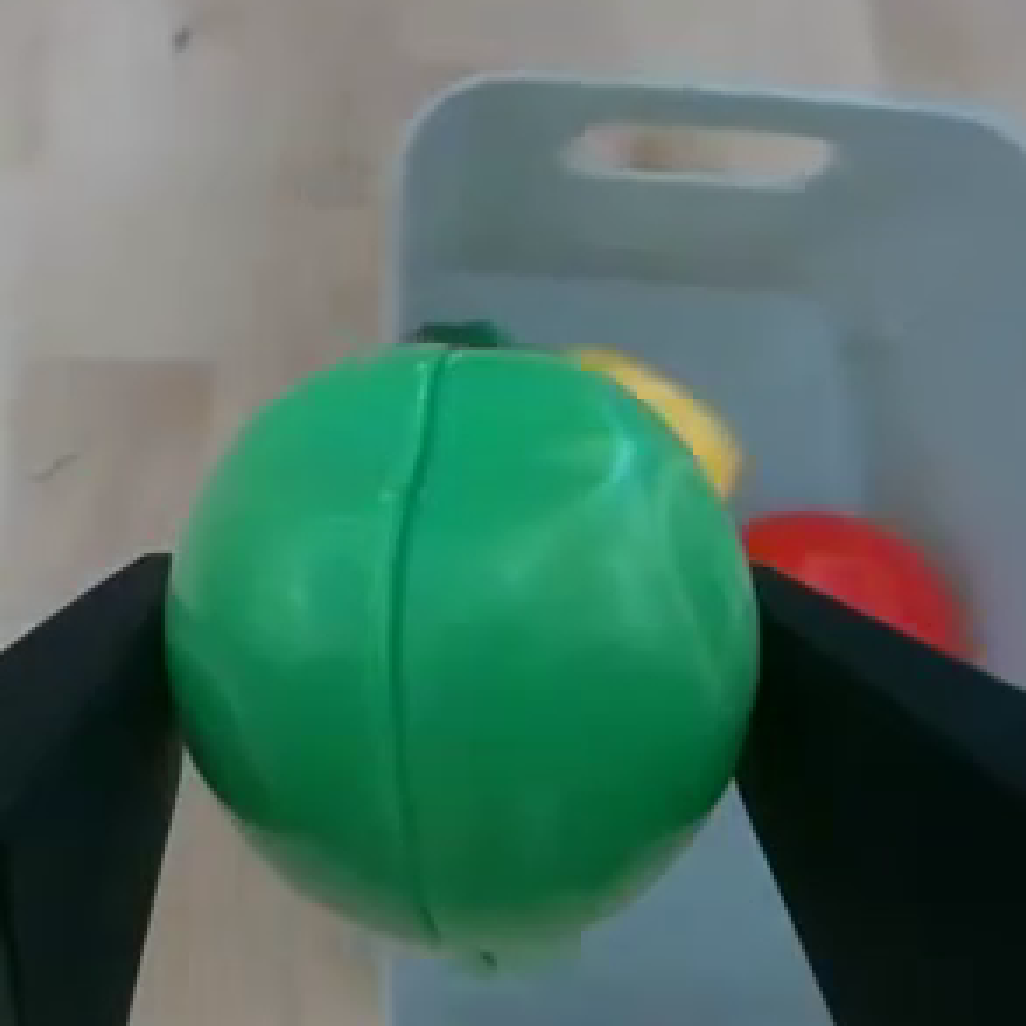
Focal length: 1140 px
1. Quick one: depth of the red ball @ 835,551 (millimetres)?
238 mm
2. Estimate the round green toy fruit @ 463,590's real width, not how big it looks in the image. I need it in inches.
1.8 in
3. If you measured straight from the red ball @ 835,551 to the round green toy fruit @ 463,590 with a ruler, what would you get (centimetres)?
18.7 cm
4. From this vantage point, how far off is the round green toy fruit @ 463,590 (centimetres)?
7.6 cm
